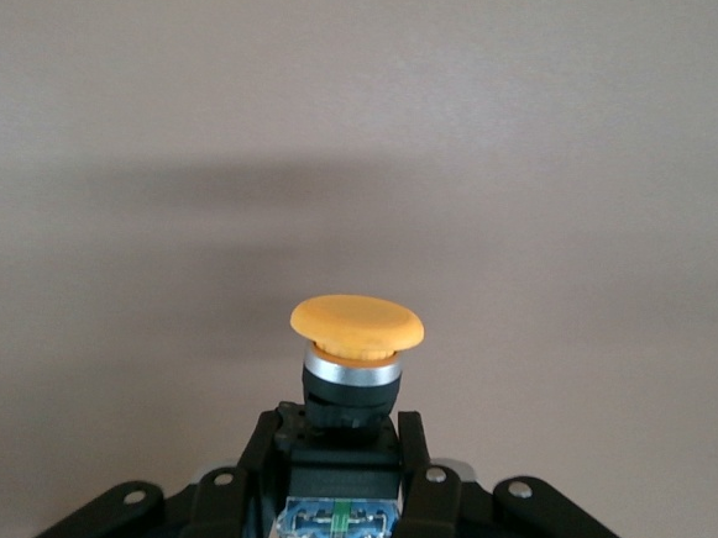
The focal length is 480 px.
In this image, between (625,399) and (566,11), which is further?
(625,399)

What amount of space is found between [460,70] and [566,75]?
7.0 cm

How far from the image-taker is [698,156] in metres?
0.315

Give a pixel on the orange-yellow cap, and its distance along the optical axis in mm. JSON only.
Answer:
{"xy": [357, 322], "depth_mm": 143}

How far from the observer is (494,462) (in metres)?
0.376

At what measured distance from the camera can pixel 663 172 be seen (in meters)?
0.318

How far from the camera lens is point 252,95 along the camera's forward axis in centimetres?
30.9

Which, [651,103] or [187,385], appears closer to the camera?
[651,103]

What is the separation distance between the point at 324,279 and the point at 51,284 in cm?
19.3

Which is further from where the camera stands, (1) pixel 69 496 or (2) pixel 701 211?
(1) pixel 69 496

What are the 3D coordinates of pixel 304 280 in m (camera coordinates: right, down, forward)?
(-0.038, 0.008, 0.340)

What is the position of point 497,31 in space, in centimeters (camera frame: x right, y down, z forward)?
(8.8, -15.1, 29.7)

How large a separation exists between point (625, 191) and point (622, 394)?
0.155 m

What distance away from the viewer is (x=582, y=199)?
32.3cm

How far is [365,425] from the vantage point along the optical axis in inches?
5.48

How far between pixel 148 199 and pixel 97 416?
0.174 meters

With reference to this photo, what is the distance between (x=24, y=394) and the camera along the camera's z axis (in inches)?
14.29

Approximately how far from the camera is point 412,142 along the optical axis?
31.6cm
